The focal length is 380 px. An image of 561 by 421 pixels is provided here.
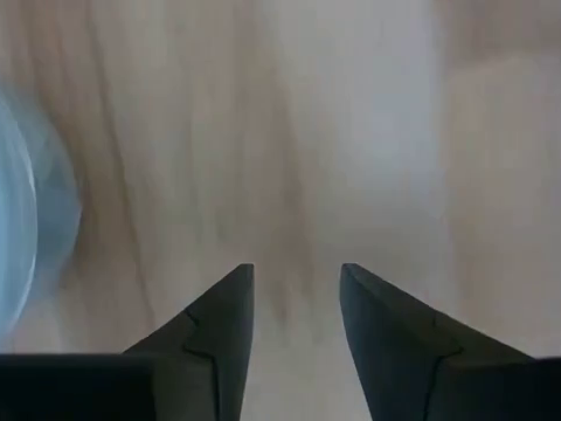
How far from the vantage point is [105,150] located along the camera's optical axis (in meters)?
0.120

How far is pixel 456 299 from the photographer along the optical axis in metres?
0.120

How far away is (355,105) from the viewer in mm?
116

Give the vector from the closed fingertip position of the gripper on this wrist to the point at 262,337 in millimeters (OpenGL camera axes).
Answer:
(-11, -22, -15)

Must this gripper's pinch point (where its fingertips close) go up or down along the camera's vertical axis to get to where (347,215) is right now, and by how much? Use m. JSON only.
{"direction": "up", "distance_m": 0.018}

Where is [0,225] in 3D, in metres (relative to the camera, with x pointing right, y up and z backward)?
(-0.053, -0.003, -0.069)

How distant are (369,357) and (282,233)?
4.8cm

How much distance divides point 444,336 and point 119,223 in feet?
0.328

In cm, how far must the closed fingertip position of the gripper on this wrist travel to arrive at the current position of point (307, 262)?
1.2

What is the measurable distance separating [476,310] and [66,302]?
13.5cm

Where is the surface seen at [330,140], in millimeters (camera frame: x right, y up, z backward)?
(15, 21, -117)

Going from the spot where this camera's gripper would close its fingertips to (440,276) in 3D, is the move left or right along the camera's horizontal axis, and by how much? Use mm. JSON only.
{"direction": "right", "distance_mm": 44}

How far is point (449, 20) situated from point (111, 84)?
0.104 meters

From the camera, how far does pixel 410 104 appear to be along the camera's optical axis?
0.115 meters

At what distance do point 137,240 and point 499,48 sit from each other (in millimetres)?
124

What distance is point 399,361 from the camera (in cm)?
7.2

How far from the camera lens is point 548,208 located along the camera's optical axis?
4.58 inches

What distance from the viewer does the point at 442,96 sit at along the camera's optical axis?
11.4 centimetres

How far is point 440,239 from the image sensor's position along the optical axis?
11.9cm

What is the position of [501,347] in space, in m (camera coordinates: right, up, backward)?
(0.036, -0.023, -0.064)

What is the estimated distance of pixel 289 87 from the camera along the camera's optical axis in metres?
0.116

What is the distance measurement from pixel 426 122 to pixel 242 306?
3.06 inches
